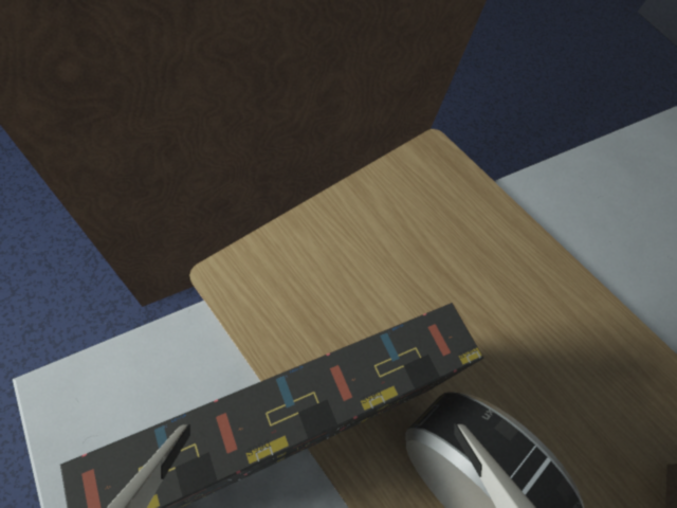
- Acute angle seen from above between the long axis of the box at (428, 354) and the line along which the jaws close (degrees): 24
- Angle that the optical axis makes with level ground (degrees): 62
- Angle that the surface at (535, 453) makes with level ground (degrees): 3
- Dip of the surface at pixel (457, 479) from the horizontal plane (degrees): 90
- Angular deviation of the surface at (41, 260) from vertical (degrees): 90
